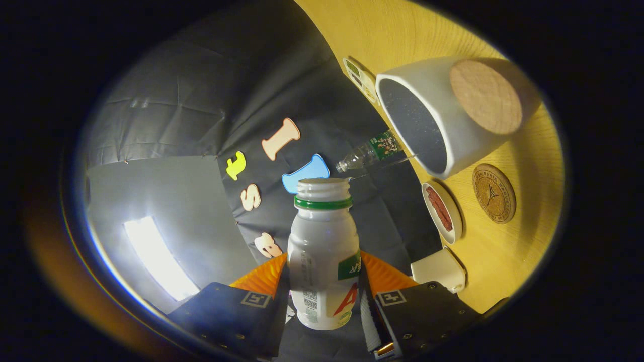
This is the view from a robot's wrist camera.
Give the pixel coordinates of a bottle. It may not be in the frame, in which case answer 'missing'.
323,256

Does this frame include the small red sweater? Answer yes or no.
No.

